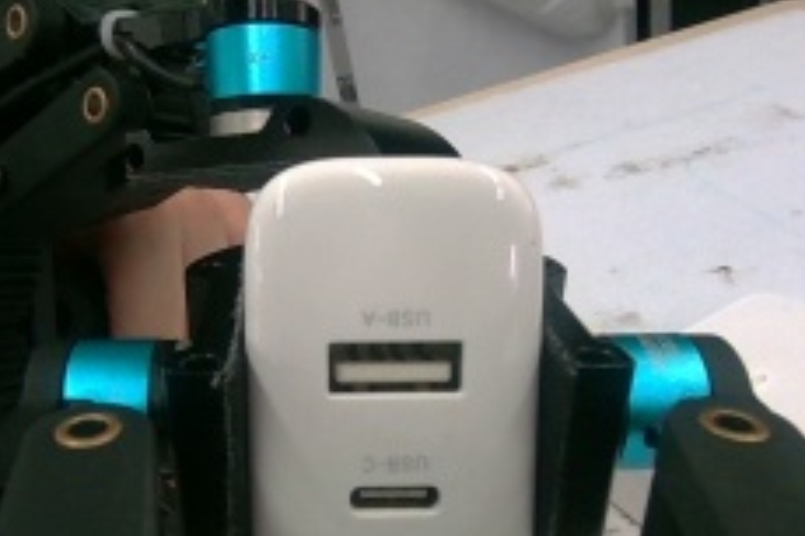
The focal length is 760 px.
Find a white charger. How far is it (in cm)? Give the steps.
Location: (393, 404)
Opposite edges: (253, 402), (537, 402)
Size in pixels = 537 - 253 = 284 px
Actual size ≈ 3.3 cm
Distance = focal length × actual size / size in pixels = 760 × 3.3 / 284 = 8.8 cm
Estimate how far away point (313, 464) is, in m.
0.087
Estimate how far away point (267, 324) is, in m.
0.086
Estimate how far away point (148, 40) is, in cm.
10.9
